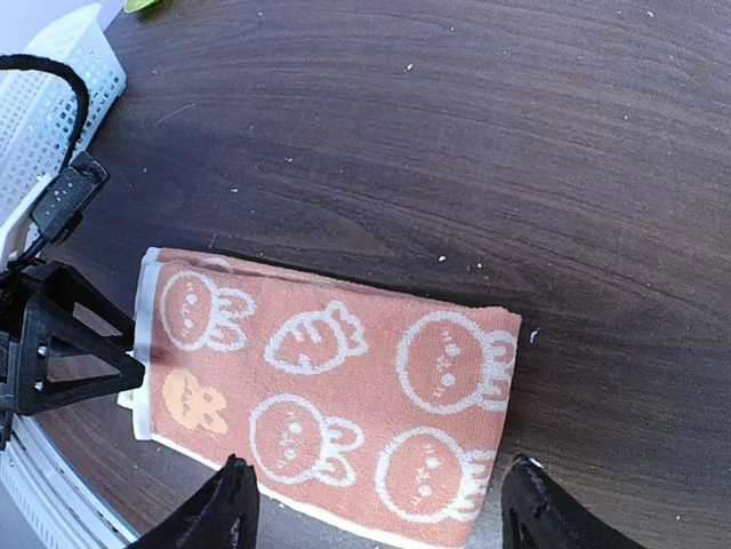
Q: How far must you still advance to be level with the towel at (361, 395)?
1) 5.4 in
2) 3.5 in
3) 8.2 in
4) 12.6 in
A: 2) 3.5 in
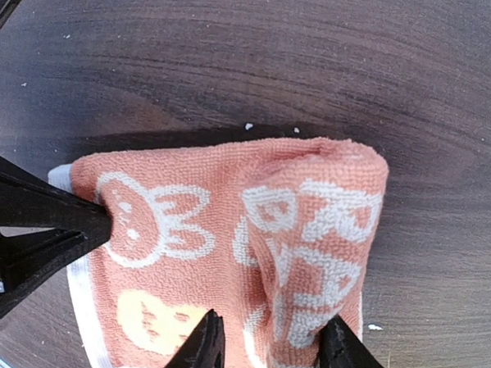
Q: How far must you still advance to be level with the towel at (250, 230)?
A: 0.9 in.
